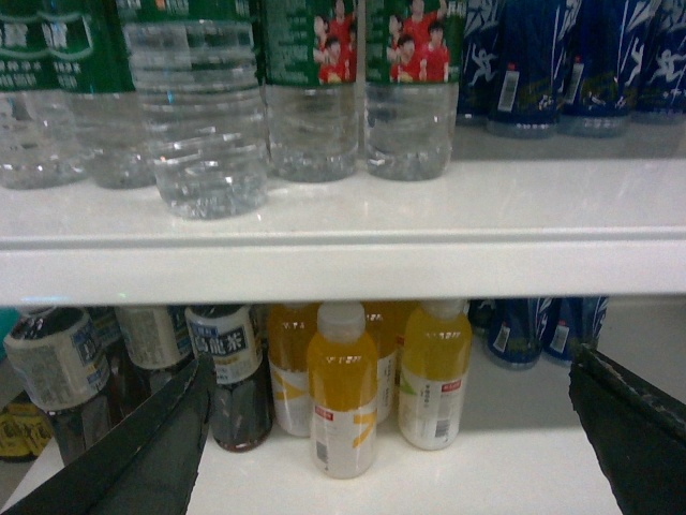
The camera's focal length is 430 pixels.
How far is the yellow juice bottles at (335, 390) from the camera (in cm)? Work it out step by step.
True span ~ 5.9 cm
Edge pixels: (310, 390), (376, 390)
Span in the image = 376 - 310 = 66 px
Depth = focal length * true span / span in the image = 430 * 5.9 / 66 = 38.4 cm
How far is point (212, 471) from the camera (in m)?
0.43
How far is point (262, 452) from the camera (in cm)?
44.8
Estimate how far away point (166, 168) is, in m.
0.23
